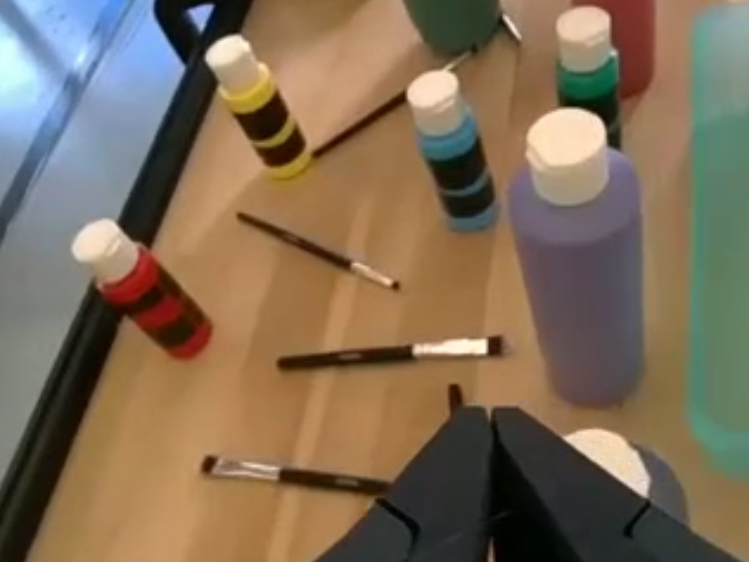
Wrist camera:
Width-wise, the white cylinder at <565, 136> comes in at 0.027 m.
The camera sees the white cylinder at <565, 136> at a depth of 0.261 m.
